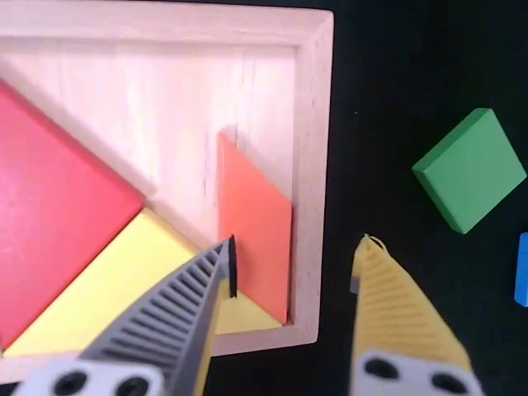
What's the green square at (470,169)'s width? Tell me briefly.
It measures about 36mm.
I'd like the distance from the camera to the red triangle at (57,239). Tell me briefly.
123mm, roughly.
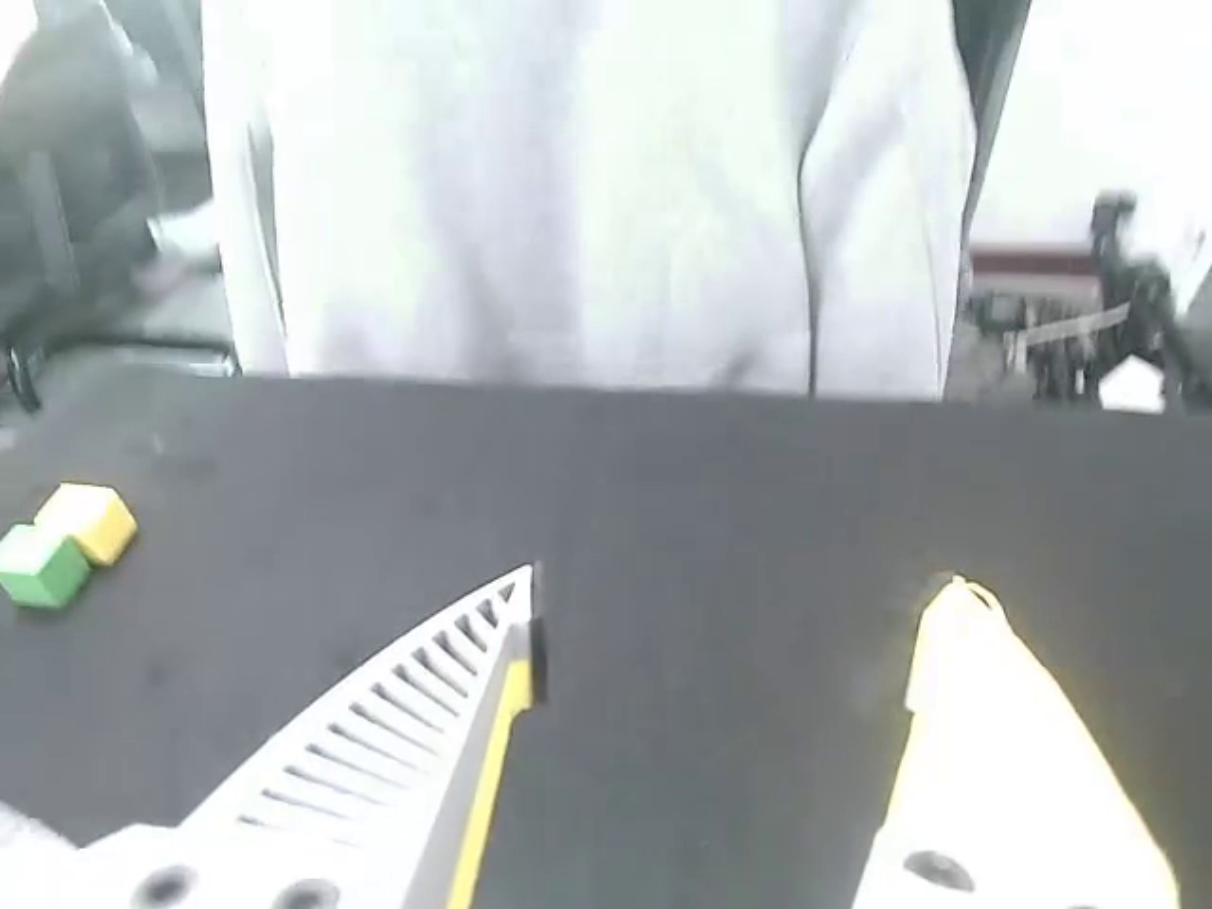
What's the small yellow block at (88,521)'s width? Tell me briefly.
It measures about 37mm.
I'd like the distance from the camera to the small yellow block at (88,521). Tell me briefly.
495mm, roughly.
